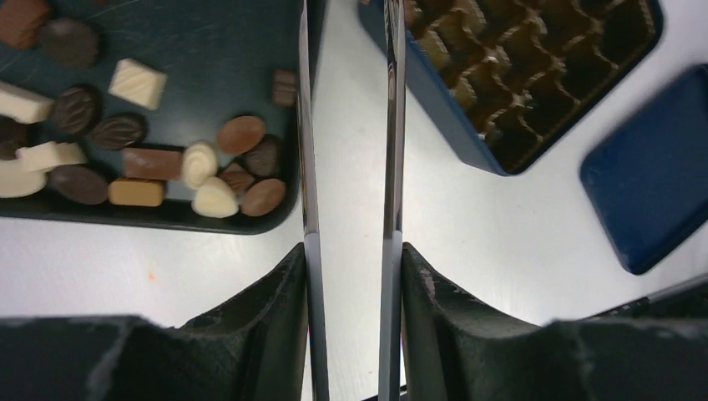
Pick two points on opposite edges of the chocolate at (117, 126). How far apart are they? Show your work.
Actual size: about 2.1 cm
Edges: (113, 116), (126, 146)
Apparent size = sqrt((126 - 113)^2 + (146 - 116)^2) = 33 px
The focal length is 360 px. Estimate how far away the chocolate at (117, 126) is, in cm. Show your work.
Depth = focal length * actual size / apparent size = 360 * 2.1 / 33 = 22.9 cm
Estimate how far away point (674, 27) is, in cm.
35.8
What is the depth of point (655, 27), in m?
0.29
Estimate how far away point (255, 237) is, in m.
0.30
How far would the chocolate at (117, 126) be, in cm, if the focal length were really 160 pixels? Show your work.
Depth = focal length * actual size / apparent size = 160 * 2.1 / 33 = 10.2 cm
